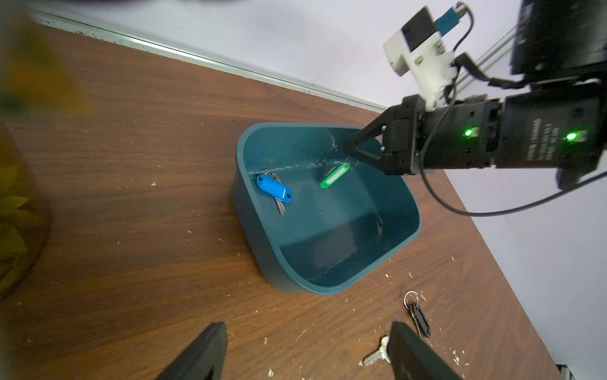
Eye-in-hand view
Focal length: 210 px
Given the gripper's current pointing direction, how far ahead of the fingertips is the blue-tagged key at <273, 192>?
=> The blue-tagged key at <273, 192>: 18cm.
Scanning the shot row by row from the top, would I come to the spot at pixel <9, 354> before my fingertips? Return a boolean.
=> False.
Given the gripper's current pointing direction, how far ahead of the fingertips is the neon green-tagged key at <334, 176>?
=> The neon green-tagged key at <334, 176>: 24cm.
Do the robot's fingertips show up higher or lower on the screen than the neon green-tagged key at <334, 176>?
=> The robot's fingertips are lower in the shot.
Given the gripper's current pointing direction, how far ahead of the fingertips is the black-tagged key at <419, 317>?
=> The black-tagged key at <419, 317>: 14cm.
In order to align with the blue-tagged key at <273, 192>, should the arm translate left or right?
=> left
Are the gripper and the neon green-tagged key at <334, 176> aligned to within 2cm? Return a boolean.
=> false
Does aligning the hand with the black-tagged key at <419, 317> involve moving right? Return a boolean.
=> true
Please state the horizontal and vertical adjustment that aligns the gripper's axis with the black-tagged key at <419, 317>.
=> Shift 17cm right and 19cm down.
